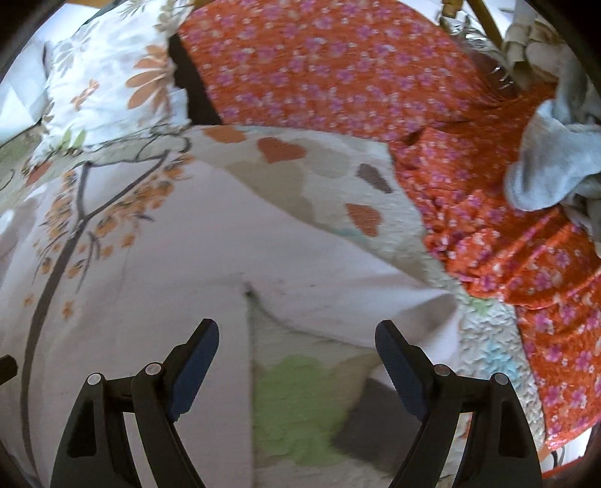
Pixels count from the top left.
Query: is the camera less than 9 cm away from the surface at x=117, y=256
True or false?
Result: false
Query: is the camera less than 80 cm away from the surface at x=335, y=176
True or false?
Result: true
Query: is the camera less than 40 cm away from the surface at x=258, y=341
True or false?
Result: true
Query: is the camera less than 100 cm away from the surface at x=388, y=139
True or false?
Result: true
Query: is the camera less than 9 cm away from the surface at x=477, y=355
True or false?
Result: false
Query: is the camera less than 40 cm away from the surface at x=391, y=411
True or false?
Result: true
